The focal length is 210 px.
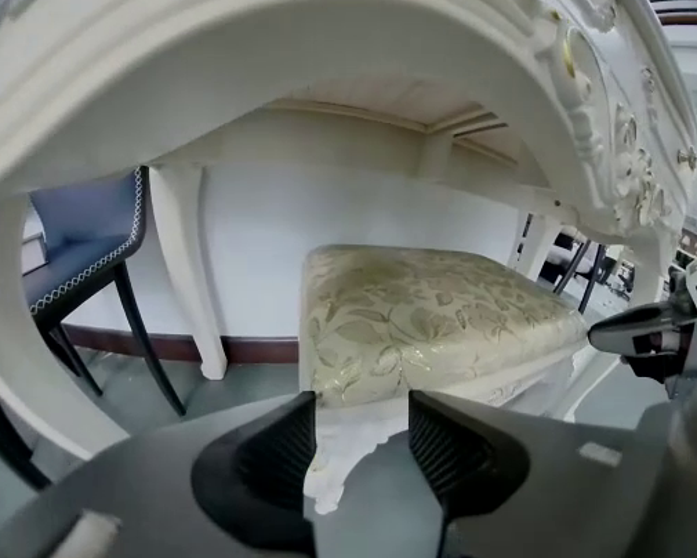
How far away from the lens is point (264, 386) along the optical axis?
0.521m

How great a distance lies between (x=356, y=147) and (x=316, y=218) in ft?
0.548

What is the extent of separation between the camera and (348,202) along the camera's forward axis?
441 mm

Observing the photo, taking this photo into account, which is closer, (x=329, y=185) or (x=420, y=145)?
(x=420, y=145)

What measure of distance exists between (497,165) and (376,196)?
0.337m

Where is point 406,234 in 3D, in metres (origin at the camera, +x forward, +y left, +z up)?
(0.497, -0.141, 0.111)

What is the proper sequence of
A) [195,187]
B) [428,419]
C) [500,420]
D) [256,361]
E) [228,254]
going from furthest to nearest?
[256,361] → [228,254] → [195,187] → [428,419] → [500,420]

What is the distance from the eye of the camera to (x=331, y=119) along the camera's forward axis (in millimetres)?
327

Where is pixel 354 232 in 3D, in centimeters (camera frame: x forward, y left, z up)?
(47.5, -1.2, 10.6)

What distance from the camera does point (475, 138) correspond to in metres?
0.340

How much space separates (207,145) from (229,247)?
0.216 meters

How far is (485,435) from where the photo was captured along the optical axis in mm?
44

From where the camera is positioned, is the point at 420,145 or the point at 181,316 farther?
the point at 181,316

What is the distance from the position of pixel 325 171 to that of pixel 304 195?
6.4 cm

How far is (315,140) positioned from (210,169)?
21.8 centimetres

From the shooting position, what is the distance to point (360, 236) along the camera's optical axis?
18.98 inches

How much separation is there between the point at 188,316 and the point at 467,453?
0.530 metres

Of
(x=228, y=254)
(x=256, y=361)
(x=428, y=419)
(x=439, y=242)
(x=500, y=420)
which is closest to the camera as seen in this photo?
(x=500, y=420)

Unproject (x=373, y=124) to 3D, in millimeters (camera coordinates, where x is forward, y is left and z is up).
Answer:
(337, -42, 283)

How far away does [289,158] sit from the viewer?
1.156ft

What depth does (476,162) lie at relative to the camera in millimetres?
426

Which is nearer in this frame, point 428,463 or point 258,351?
point 428,463

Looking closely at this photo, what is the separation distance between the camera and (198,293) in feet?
1.302
